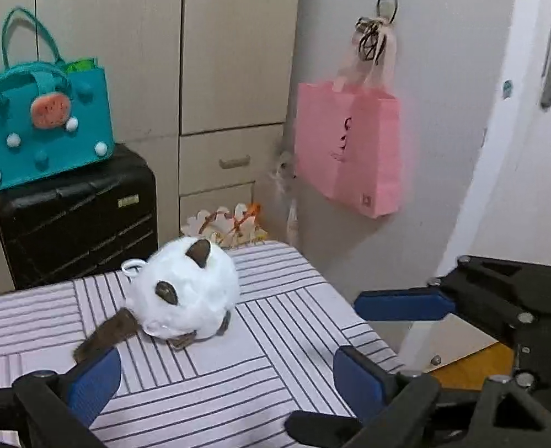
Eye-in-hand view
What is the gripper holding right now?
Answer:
Nothing.
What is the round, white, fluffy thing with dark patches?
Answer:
It is a plush toy animal.
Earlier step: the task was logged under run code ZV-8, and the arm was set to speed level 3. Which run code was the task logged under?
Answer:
The task was logged under run code ZV-8.
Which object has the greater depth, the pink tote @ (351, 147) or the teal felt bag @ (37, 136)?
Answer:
pink tote
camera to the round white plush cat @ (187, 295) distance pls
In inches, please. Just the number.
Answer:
10.6
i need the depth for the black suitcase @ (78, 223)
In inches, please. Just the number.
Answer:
30.2
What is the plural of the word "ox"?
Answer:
Oxen.
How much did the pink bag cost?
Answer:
Can't tell from the photo.
